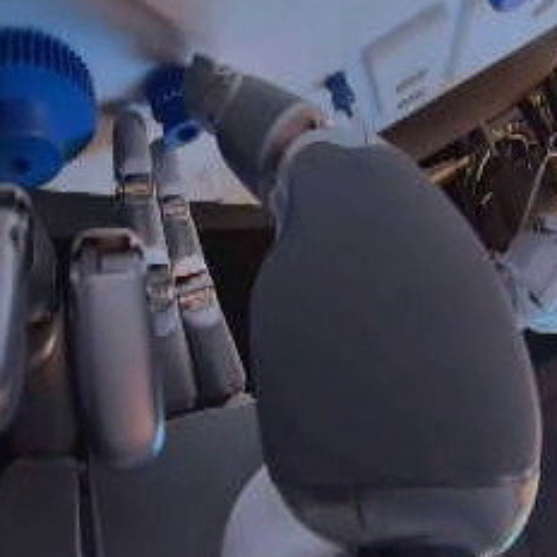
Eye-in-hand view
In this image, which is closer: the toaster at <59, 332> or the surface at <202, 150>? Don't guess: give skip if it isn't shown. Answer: skip
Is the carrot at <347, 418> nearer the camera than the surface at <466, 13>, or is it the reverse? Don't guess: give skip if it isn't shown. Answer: skip
